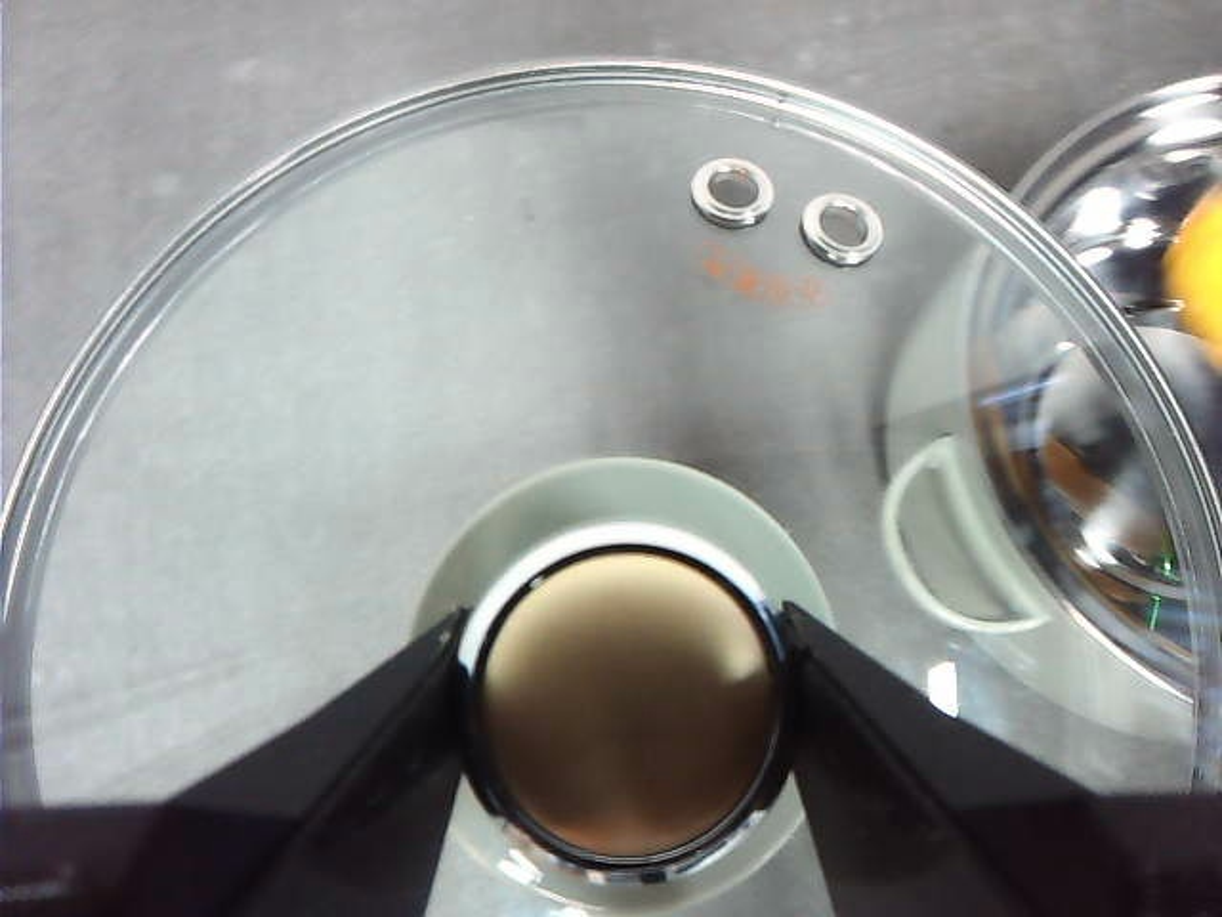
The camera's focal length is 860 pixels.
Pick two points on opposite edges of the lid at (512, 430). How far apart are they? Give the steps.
Real size ≈ 22.9 cm
Edges: (35, 437), (1185, 421)
Size in the image = √((1185 − 35)² + (437 − 421)²) = 1150 px
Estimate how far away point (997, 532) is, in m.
0.335
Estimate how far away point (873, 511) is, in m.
0.437
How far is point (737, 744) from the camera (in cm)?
10.6
